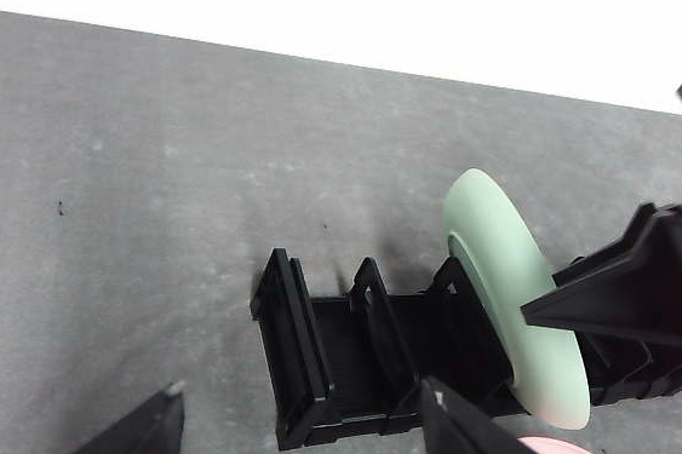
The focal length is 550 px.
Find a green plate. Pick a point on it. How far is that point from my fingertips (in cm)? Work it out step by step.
Where the fingertips would meet: pixel (308, 397), depth: about 12.3 cm
Green plate: pixel (506, 289), depth: about 33.7 cm
Forward = object depth - fingertip depth = 33.7 - 12.3 = 21.4 cm
Right of the fingertips: about 12.3 cm
Down from the fingertips: about -1.5 cm
Distance = sqrt(forward^2 + right^2 + down^2) = sqrt(21.4^2 + 12.3^2 + (-1.5)^2) = 24.7 cm
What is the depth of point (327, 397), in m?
0.334
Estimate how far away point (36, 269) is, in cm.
42.0
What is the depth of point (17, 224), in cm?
44.0
